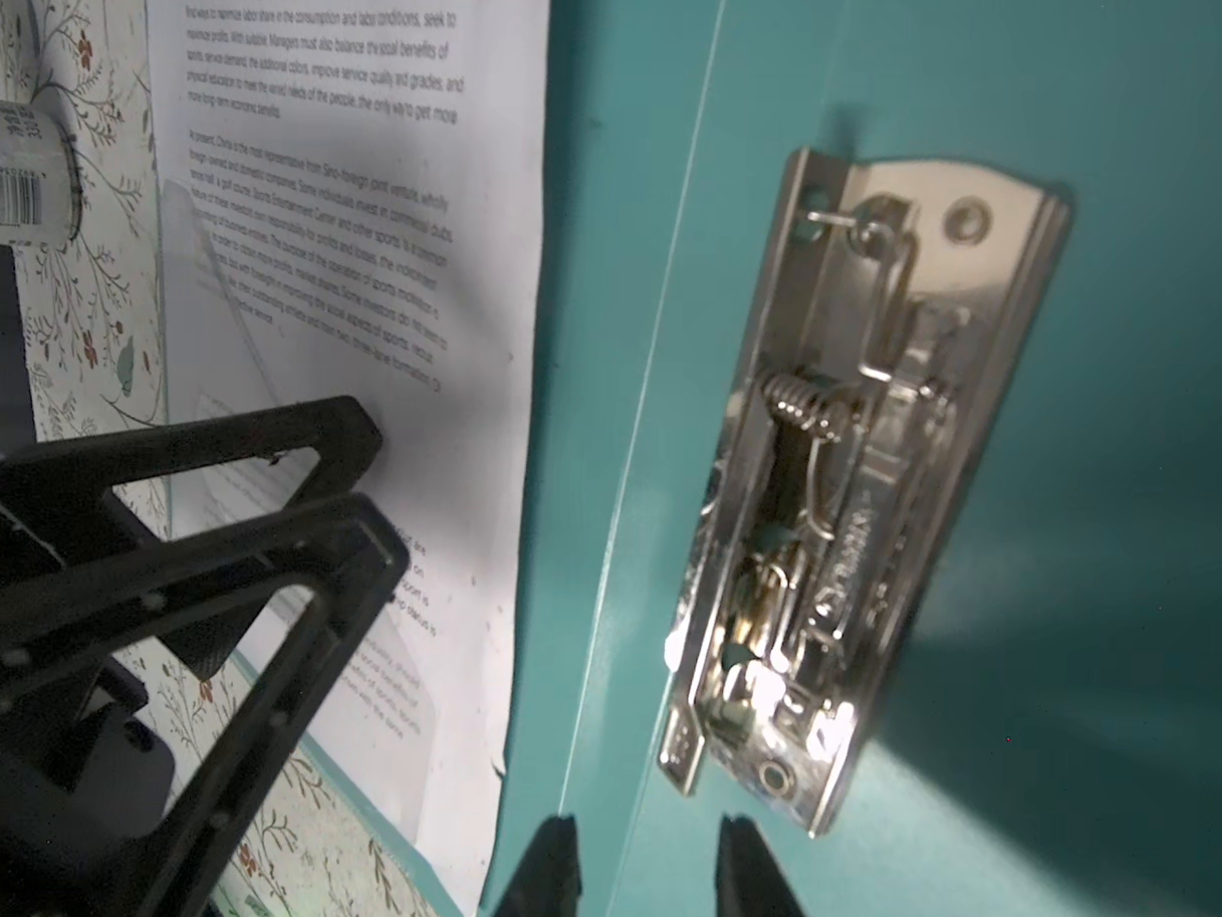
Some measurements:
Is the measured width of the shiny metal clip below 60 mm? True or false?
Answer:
true
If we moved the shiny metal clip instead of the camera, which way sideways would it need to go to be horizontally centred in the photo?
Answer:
left
